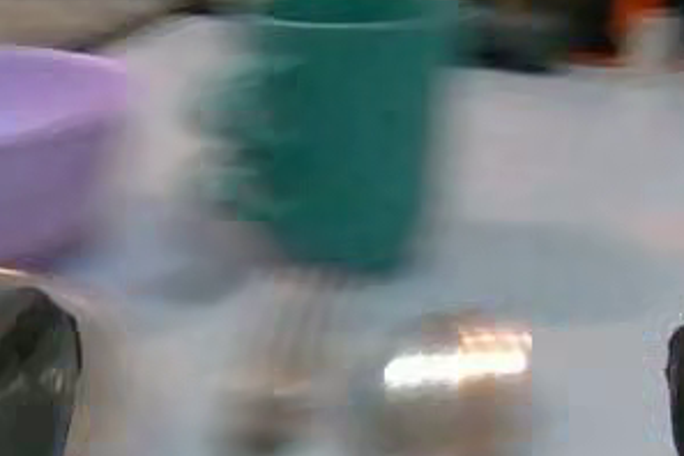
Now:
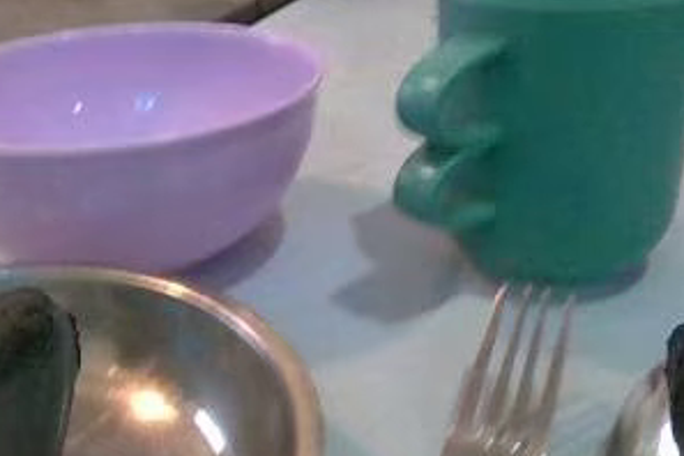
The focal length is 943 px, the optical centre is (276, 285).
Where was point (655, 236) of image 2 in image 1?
[423, 226]
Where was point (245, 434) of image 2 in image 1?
hidden
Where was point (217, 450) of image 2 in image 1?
hidden
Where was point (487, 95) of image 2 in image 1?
[273, 103]
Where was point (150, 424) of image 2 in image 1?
out of view
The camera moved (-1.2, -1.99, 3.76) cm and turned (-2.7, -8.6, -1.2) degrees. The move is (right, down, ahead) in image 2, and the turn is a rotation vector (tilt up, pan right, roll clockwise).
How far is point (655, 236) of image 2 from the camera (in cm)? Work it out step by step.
In image 1: (423, 226)
Lens distortion: small
Without the rotation = (423, 226) rotated by (2.7, 8.6, 1.2) degrees = (575, 183)
Shift in x = 575 − 655 = -80 px
Pixels from centre = 575 − 276 = 299 px
Depth = (focal length × move right − pixels from centre × move ahead) / shift = (943 × (-1.2) − 299 × 3.76) / (-80) = (-1131.6 − 1124.24) / (-80) = -2255.84 / (-80) = 28.2 cm
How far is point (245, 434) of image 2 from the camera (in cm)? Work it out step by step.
In image 1: hidden, so can't triangulate
Depth ≈ 21.2 cm
